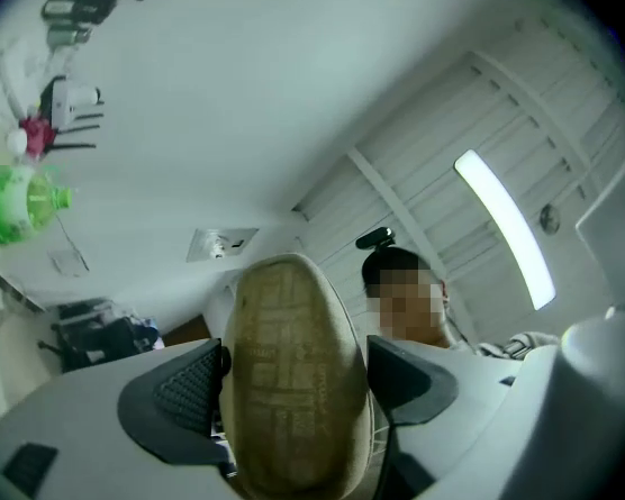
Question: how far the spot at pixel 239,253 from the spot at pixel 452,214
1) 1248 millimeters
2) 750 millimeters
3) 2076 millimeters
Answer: 3) 2076 millimeters

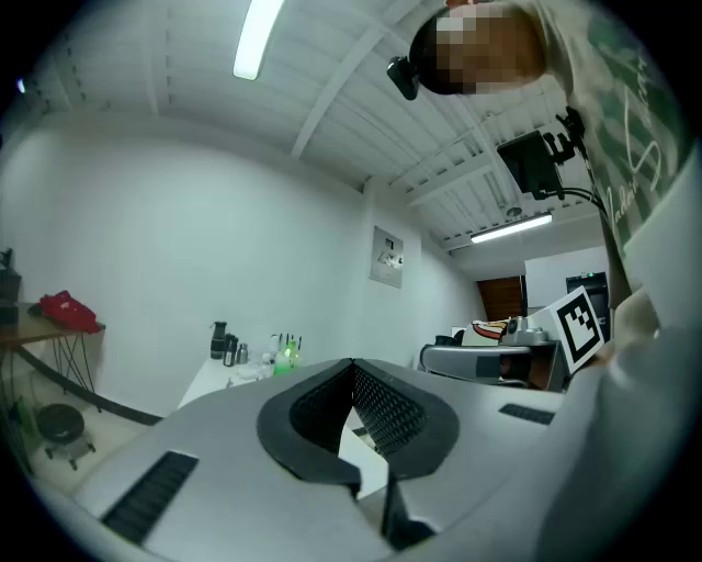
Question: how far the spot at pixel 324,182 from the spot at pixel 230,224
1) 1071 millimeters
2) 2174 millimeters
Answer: 1) 1071 millimeters

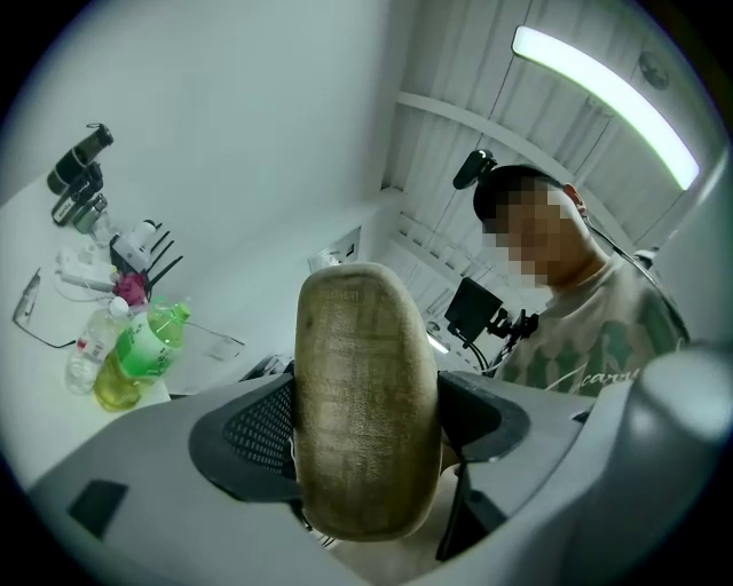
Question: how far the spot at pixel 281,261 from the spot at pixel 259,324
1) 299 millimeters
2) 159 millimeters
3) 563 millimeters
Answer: 3) 563 millimeters

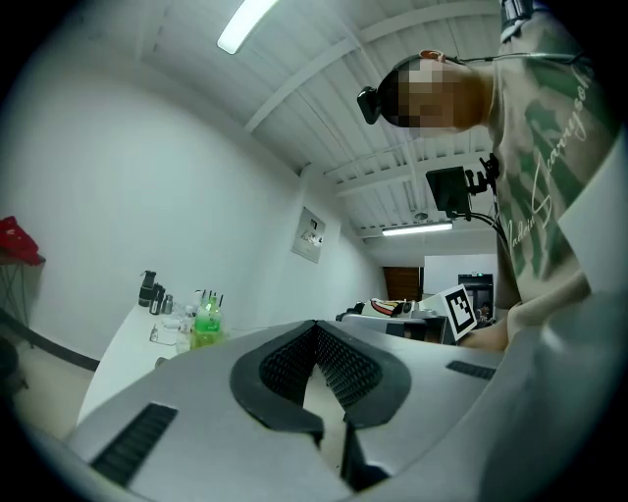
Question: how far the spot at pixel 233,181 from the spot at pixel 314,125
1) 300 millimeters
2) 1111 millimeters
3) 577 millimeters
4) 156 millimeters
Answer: 2) 1111 millimeters

